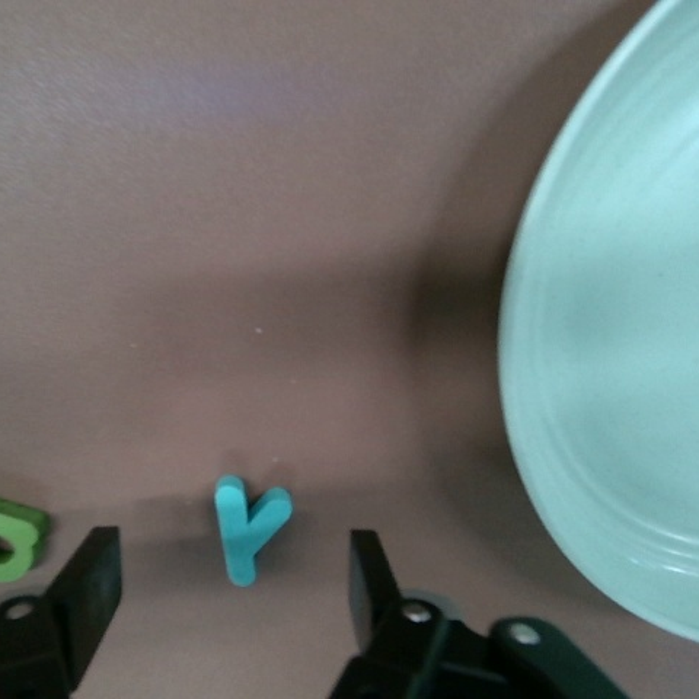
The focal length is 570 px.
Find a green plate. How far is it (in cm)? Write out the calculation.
Pixel: (619, 328)
Edges: (618, 47), (618, 602)
Apparent size = 602 − 47 = 555 px
True size ≈ 14.3 cm
Distance from the camera = focal length × true size / apparent size = 570 × 14.3 / 555 = 14.7 cm
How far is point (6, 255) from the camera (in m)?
0.158
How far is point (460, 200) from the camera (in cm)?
15.5
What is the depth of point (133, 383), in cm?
16.7
